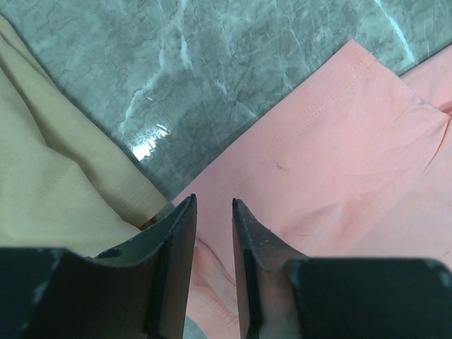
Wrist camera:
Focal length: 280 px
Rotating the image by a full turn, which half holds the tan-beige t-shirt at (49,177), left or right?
left
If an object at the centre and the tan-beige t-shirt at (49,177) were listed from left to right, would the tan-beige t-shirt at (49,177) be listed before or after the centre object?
before
